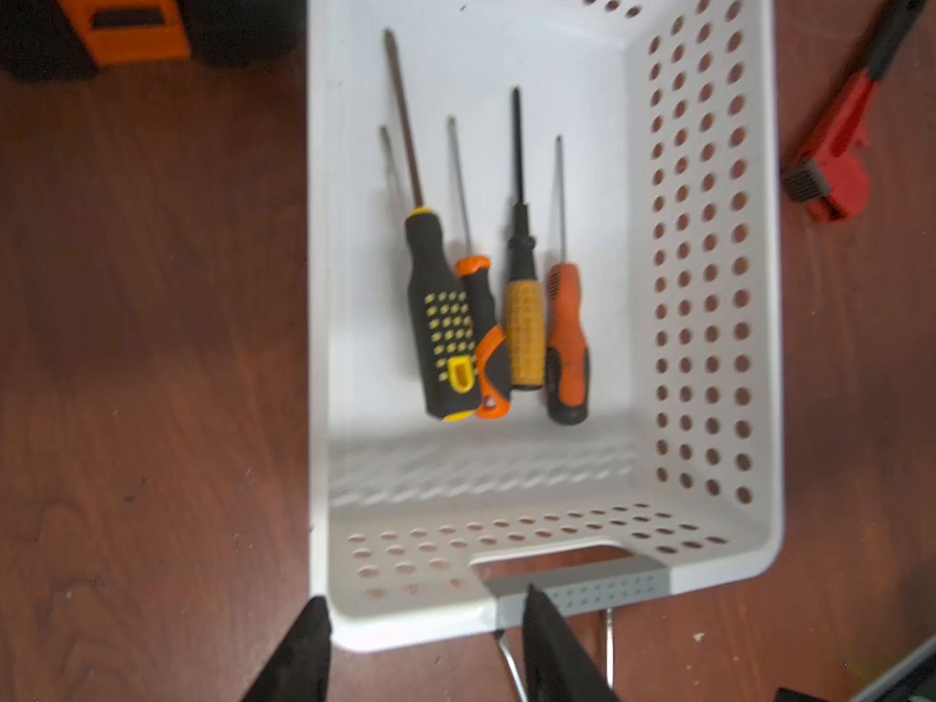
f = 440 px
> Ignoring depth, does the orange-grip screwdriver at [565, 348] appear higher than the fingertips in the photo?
yes
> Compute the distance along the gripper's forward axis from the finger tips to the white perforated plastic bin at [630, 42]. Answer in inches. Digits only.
10.7
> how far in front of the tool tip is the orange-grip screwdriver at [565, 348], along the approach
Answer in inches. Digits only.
6.2
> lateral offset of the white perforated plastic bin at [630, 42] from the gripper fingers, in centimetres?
right 13.0
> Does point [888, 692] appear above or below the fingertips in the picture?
below
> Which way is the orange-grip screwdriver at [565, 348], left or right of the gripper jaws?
right
